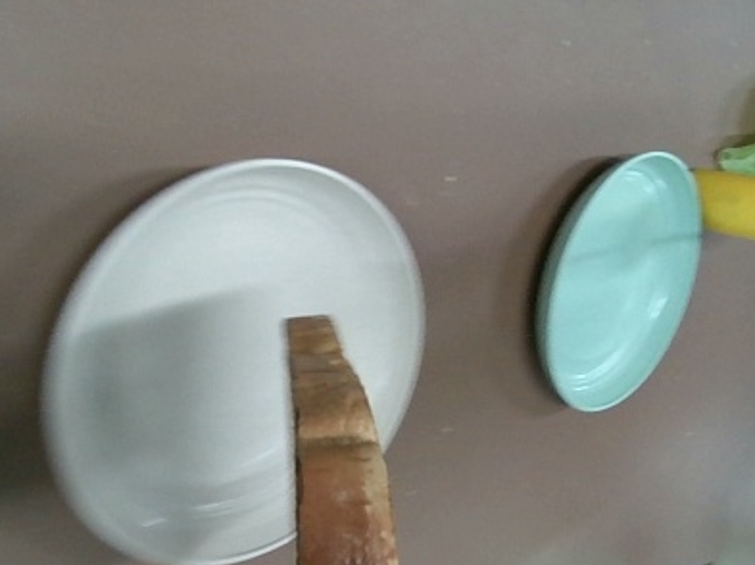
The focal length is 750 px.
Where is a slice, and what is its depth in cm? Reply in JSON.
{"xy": [346, 523], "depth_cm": 14.5}
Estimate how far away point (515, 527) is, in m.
0.625
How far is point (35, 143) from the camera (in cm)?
28.0
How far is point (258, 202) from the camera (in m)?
0.344
